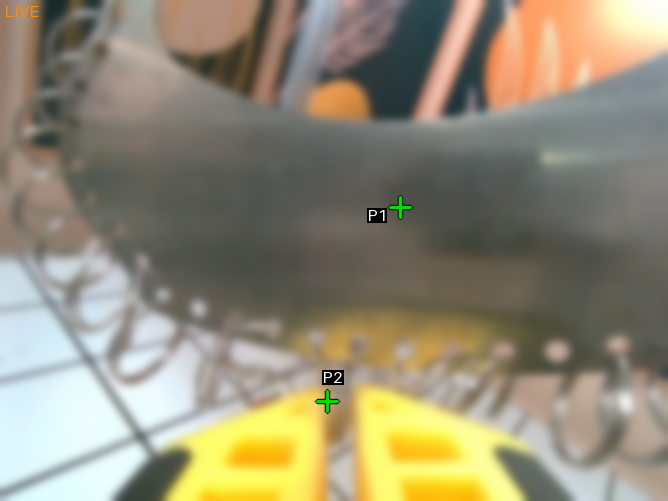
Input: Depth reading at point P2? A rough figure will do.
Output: The camera is 83 mm from point P2.
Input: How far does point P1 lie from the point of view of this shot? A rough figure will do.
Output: It's roughly 80 mm from the lens.
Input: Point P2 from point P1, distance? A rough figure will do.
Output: It's about 41 mm.
